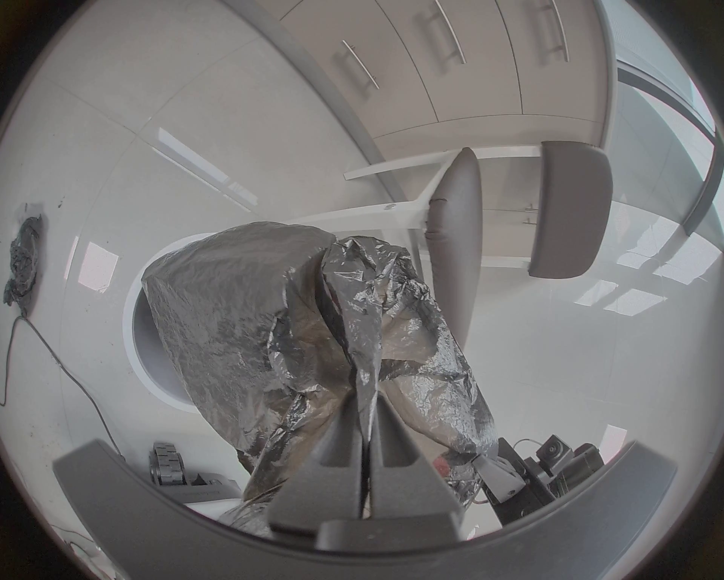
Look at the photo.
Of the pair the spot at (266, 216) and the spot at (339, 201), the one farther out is the spot at (339, 201).
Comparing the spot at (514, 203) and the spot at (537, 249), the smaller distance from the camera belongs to the spot at (537, 249).
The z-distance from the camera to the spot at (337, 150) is 578 millimetres.
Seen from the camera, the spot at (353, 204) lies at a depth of 695 millimetres.
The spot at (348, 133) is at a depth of 598 millimetres.
